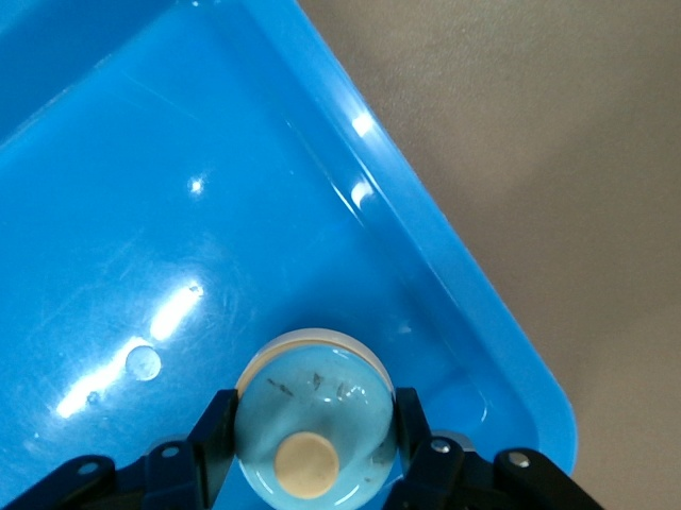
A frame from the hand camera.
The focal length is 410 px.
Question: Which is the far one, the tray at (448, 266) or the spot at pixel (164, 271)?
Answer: spot at pixel (164, 271)

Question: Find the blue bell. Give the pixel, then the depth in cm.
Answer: (312, 410), 12.7 cm

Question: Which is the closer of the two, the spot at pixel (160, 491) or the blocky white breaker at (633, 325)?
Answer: Not in view.

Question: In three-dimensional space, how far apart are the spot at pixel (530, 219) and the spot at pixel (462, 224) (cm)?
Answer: 2.9

